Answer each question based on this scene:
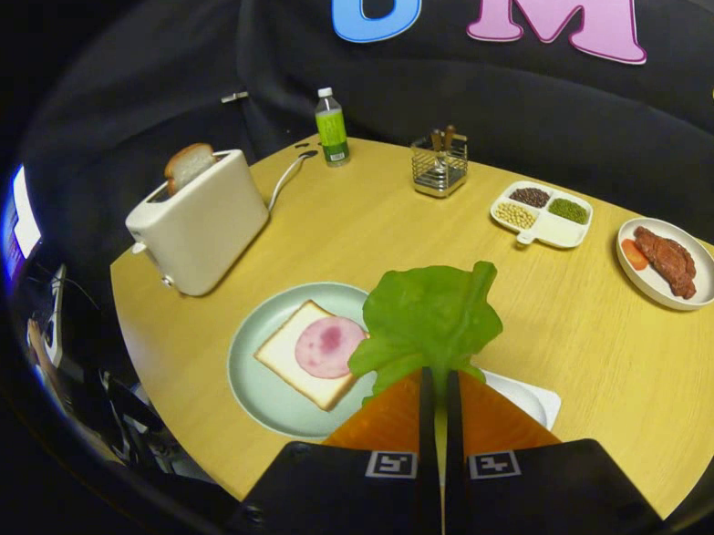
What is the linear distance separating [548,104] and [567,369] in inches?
20.80

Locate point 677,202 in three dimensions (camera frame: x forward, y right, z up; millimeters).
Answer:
(311, 604, 146)

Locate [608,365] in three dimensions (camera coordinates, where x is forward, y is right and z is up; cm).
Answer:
(21.7, 25.5, -12.8)

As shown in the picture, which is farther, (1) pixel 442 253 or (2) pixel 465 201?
(2) pixel 465 201

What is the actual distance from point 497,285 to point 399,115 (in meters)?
0.572

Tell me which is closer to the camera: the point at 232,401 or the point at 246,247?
the point at 232,401

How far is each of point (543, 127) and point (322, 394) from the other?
621 mm

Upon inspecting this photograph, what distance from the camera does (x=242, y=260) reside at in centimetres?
48.1

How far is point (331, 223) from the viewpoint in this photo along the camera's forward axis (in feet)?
1.644

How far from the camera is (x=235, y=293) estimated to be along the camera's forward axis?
42.6 cm

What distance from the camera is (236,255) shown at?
0.474m

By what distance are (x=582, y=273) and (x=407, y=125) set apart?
0.584 metres

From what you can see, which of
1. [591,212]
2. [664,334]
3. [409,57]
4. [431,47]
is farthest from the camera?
[409,57]

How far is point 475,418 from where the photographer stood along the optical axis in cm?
9.2

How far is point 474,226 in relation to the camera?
1.391ft

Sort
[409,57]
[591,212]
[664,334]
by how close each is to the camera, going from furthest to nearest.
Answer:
[409,57] → [591,212] → [664,334]

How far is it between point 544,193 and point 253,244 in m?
0.519

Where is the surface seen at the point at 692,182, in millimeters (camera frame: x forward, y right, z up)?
(258, 600, 185)

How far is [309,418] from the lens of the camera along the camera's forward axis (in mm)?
250

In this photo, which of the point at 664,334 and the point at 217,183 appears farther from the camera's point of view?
the point at 217,183

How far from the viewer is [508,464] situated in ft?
0.186

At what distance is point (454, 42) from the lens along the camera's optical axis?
1.377 ft

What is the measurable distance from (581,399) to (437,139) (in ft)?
1.390
